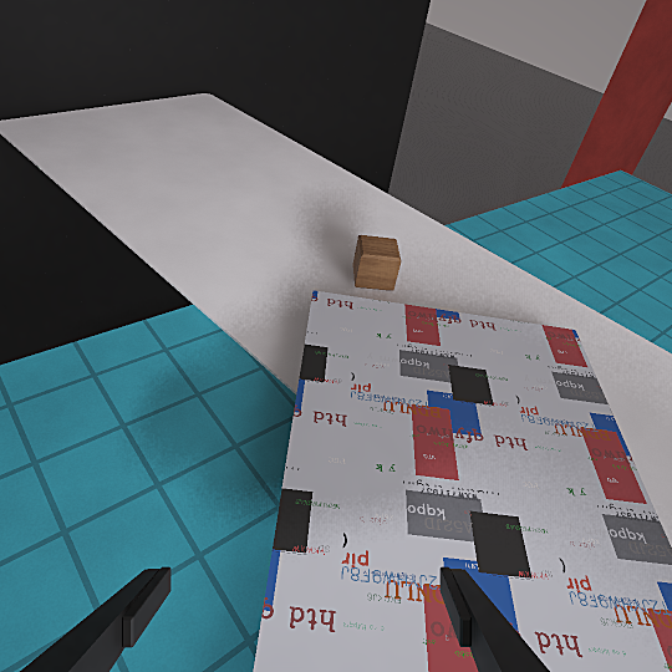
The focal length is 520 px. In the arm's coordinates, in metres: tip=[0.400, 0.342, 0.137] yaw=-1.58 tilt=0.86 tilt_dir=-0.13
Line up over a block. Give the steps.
Block: at (376, 263)
Going straight down, the gripper lands at: (292, 638)
Offset right in the image ≈ 0.032 m
Offset up in the image ≈ 0.203 m
Image right, in the arm's axes = (cos(yaw), sin(yaw)) = (cos(-1.58), sin(-1.58)) = (-0.009, -1.000)
Image up, in the arm's axes = (-sin(yaw), cos(yaw)) = (1.000, -0.009)
Move = offset right × image right + offset up × image up = 0.032 × (-0.009, -1.000) + 0.203 × (1.000, -0.009) = (0.203, -0.034) m
Goal = tip + move = (0.400, 0.342) + (0.203, -0.034) = (0.603, 0.308) m
Length of the move = √(0.203² + (-0.034)²) = 0.206 m
Already lined up (within 0.02 m)? 0.206 ≥ 0.02, so no
